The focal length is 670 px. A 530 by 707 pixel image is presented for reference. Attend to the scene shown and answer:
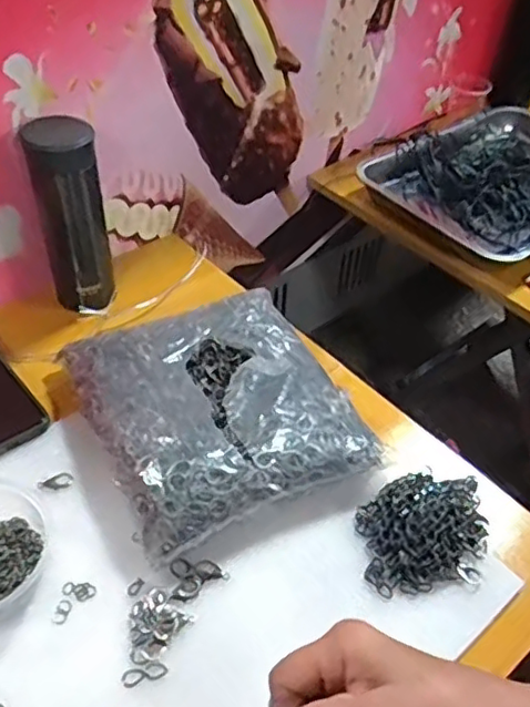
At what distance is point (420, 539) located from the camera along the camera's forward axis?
20.88 inches

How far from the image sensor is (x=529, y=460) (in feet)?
3.56

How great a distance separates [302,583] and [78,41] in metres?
0.54

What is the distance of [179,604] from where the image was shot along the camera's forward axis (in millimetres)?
499

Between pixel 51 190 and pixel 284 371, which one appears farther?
pixel 51 190

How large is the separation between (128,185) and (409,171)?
399mm

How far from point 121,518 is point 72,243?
30.7 cm

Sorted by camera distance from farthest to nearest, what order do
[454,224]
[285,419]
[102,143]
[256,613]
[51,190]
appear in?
[454,224] → [102,143] → [51,190] → [285,419] → [256,613]

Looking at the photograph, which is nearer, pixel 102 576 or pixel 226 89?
pixel 102 576

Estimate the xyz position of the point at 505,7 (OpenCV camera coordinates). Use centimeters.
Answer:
(35.0, -50.2, 99.4)

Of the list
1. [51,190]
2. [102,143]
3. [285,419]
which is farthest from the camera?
[102,143]

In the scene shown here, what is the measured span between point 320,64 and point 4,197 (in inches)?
16.82

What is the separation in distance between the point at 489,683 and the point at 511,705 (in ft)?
0.04

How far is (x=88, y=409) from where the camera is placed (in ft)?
1.95

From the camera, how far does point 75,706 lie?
0.45m

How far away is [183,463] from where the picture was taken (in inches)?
20.65

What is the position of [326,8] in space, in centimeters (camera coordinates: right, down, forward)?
(7.3, -40.9, 81.6)

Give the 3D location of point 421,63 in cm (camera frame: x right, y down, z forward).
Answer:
(22.6, -41.5, 97.9)

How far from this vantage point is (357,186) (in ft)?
2.99

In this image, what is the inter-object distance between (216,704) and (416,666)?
0.21 m

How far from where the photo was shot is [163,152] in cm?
79.0

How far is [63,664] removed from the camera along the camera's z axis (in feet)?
1.52

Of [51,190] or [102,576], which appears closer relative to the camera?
[102,576]
